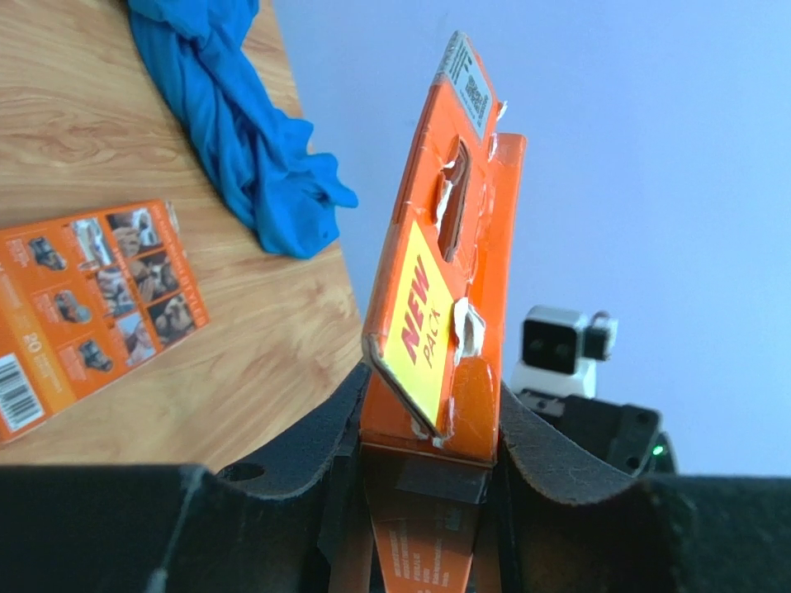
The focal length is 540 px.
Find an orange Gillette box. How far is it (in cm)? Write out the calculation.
Location: (44, 304)
Opposite edges: (22, 226), (79, 399)
Size in pixels = √((79 - 22)² + (399 - 226)²) = 182 px
Physical size ≈ 9.8 cm
Distance = focal length × physical size / size in pixels = 540 × 9.8 / 182 = 29.1 cm
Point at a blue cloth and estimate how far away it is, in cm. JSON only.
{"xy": [278, 187], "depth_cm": 54.4}
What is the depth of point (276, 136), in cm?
50.7
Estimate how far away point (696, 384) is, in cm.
75.7
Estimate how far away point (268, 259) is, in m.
0.57
